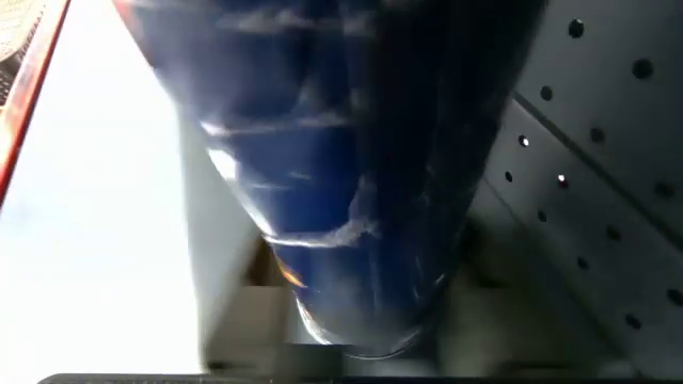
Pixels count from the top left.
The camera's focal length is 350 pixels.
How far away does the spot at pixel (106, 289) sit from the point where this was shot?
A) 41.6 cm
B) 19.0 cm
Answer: B
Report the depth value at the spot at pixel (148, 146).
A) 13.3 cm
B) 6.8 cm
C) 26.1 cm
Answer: C
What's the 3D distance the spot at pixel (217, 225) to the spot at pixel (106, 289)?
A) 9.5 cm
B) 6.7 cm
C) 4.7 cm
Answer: B
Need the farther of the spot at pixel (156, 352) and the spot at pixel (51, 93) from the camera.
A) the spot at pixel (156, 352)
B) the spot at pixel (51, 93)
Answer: B
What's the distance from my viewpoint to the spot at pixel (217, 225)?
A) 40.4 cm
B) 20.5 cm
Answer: B
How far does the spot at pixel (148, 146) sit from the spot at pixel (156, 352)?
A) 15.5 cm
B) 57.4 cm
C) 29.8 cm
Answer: A
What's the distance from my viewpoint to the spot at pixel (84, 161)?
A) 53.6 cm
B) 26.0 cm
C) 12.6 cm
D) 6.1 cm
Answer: B
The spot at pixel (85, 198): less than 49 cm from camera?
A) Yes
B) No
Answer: A
